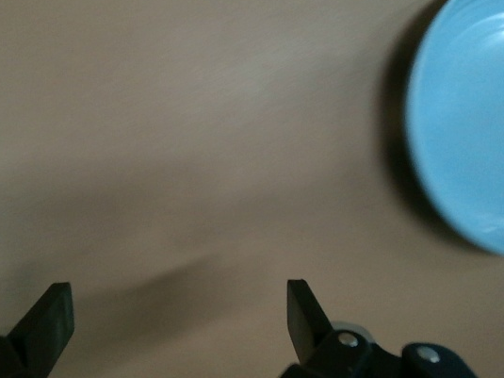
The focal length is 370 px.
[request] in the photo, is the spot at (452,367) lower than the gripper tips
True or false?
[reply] true
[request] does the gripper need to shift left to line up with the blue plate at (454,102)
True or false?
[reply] false
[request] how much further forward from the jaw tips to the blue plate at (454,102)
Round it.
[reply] 9 cm
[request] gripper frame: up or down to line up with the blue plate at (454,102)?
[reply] up
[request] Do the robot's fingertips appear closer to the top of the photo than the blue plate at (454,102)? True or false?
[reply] false
